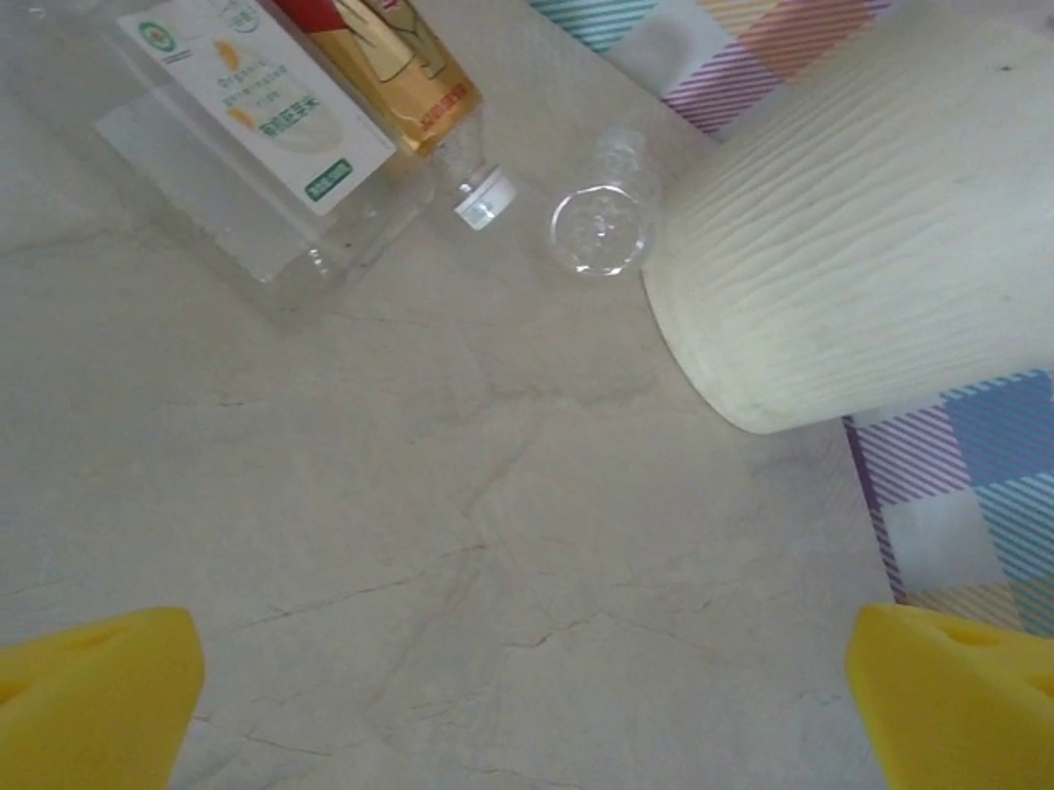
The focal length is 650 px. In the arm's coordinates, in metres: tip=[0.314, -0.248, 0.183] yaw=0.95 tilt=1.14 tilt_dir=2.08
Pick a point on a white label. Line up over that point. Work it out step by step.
White label: at (247, 99)
Spot straight below the gripper: (164, 702)
Gap right in the image ≈ -0.037 m, after correcting for the viewing angle (in raw pixels, the point is right of the landing spot)
Gap up in the image ≈ 0.192 m
Image right, in the arm's axes = (cos(yaw), sin(yaw)) = (cos(0.95), sin(0.95)) = (0.582, 0.813)
Image up, in the arm's axes = (-sin(yaw), cos(yaw)) = (-0.813, 0.582)
Move = gap right * image right + gap up * image up = -0.037 * (0.582, 0.813) + 0.192 * (-0.813, 0.582) = (-0.178, 0.082) m
Goal = tip + move = (0.314, -0.248) + (-0.178, 0.082) = (0.136, -0.166) m
Distance to move = sqrt((-0.178)^2 + 0.082^2) = 0.196 m
Already lined up (within 0.02 m)? 0.196 >= 0.02, so no
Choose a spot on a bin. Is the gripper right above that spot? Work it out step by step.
Bin: at (873, 214)
Spot straight below the gripper: (164, 702)
Gap right in the image ≈ 0.253 m
Gap up in the image ≈ 0.244 m
Image right, in the arm's axes = (cos(yaw), sin(yaw)) = (cos(0.95), sin(0.95)) = (0.582, 0.813)
Image up, in the arm's axes = (-sin(yaw), cos(yaw)) = (-0.813, 0.582)
Move = gap right * image right + gap up * image up = 0.253 * (0.582, 0.813) + 0.244 * (-0.813, 0.582) = (-0.051, 0.348) m
Goal = tip + move = (0.314, -0.248) + (-0.051, 0.348) = (0.263, 0.100) m
Distance to move = sqrt((-0.051)^2 + 0.348^2) = 0.352 m
Lined up (within 0.02 m)? 0.352 >= 0.02, so no
